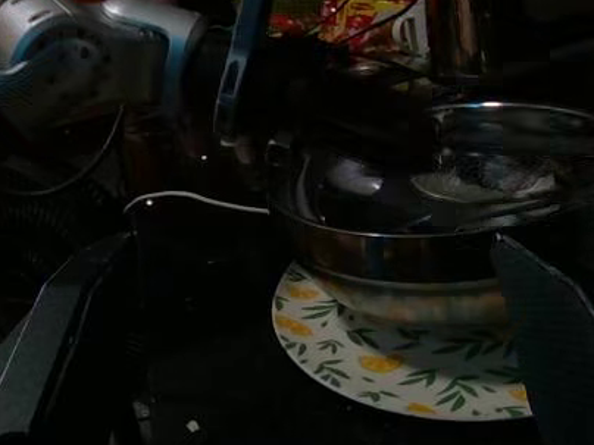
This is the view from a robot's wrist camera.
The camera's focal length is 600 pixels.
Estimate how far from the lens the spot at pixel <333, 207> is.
296mm
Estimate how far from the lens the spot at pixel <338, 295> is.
276mm
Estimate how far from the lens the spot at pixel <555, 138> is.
303mm
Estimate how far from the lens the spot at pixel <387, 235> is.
234mm
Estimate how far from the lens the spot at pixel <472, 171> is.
308mm
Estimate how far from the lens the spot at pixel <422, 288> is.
240mm
